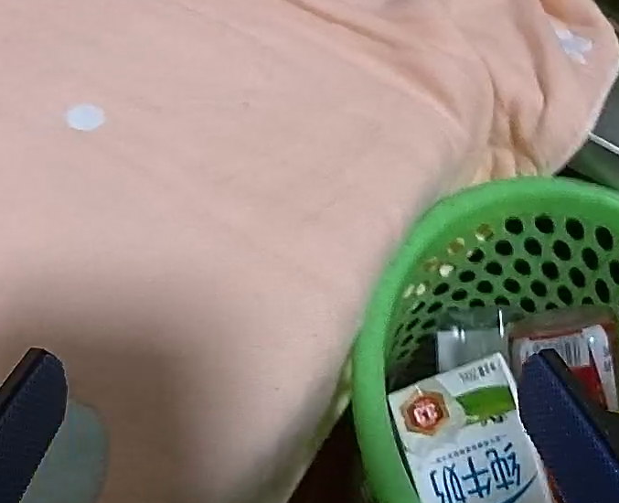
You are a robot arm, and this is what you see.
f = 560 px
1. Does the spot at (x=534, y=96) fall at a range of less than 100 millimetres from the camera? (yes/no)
no
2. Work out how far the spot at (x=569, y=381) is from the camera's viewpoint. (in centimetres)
approximately 9.7 centimetres
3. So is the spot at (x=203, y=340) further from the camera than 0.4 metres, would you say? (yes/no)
no
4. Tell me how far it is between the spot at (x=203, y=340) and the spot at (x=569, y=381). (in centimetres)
approximately 13.1 centimetres
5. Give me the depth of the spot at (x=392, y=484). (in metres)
approximately 0.207 metres
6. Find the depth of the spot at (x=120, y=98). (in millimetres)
approximately 261 millimetres
